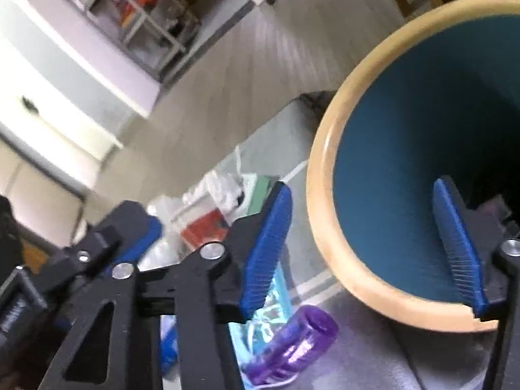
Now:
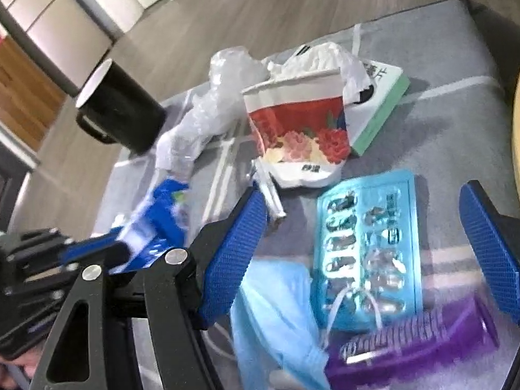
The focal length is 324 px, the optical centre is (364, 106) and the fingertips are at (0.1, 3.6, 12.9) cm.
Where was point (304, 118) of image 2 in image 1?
[205, 227]
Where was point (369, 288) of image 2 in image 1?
[266, 321]
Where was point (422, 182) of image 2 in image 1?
[285, 246]
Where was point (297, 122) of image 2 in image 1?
[203, 231]
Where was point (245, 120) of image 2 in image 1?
[182, 239]
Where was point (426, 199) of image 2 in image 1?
[288, 257]
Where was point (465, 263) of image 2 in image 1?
[320, 288]
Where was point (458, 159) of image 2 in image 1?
[301, 224]
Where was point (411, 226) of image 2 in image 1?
[280, 276]
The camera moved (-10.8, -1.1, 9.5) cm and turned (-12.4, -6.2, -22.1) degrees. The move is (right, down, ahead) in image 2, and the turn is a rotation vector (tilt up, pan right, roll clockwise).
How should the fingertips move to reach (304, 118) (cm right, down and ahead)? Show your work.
Same point in image 1: (205, 227)
Lens distortion: too large to triangulate
Estimated depth ≈ 20.7 cm
Right of the camera = (x − centre x) × depth ÷ focal length = (304 − 364) × 20.7 ÷ 324 = -3.8 cm
Down from the camera = (y − centre y) × depth ÷ focal length = (118 − 106) × 20.7 ÷ 324 = 0.8 cm
From the fingertips = (right, down, depth) − fingertips = (-3.8, 0.8, 20.7) − (0.1, 3.6, 12.9) = (-3.9, -2.8, 7.8) cm
Would closing now pinch that exact spot? no
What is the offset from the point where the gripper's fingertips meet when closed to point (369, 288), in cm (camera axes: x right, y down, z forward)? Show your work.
Same point in image 1: (266, 321)
Lens distortion: too large to triangulate
Estimated depth ≈ 15.7 cm
Right of the camera ≈ 0.3 cm
Down from the camera ≈ 9.9 cm
From the fingertips = (right, down, depth) − fingertips = (0.3, 9.9, 15.7) − (0.1, 3.6, 12.9) = (0.2, 6.3, 2.8) cm
Would closing now pinch that exact spot? no
